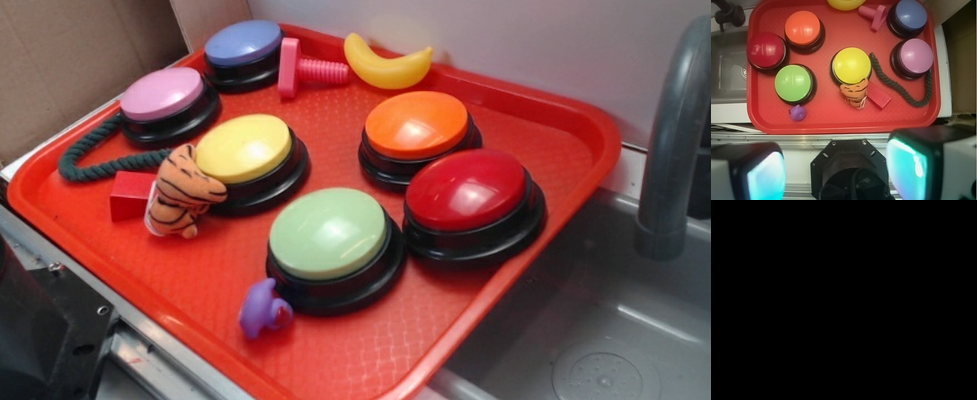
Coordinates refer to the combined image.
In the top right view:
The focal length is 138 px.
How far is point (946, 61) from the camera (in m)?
0.301
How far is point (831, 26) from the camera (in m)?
0.295
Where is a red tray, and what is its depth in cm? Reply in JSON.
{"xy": [835, 123], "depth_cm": 28.8}
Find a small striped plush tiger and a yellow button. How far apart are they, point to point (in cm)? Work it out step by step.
Small striped plush tiger: at (854, 92), depth: about 23.9 cm
Yellow button: at (852, 65), depth: about 25.4 cm
Gap across the image: about 5.2 cm
Depth gap = 25.4 - 23.9 = 1.5 cm
Distance = sqrt(gap across the image^2 + depth gap^2) = sqrt(5.2^2 + 1.5^2) = 5.4 cm
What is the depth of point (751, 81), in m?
0.279
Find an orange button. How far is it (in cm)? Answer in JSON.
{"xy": [802, 28], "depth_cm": 25.5}
